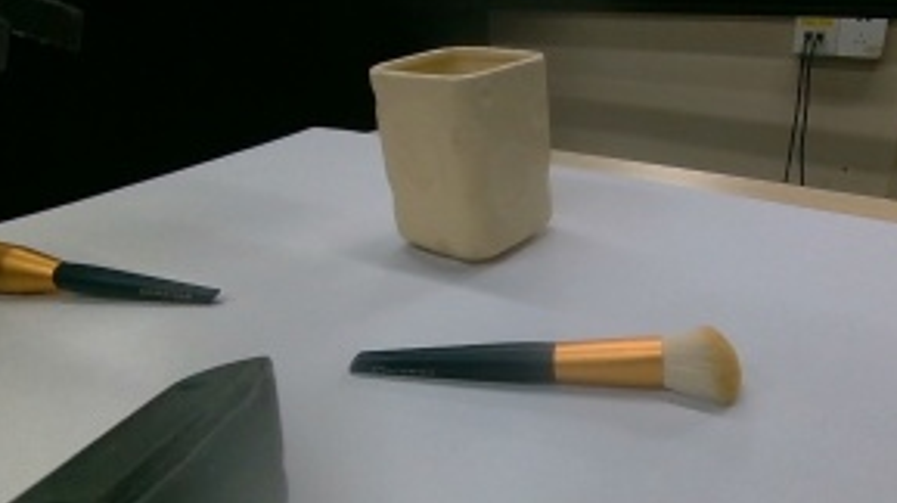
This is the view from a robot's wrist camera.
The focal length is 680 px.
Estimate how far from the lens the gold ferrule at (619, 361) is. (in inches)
11.2 in
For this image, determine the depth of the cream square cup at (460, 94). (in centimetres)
34.8 cm
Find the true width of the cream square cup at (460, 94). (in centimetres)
9.5 cm
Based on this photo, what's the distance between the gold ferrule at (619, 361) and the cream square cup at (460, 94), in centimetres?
16.7 cm
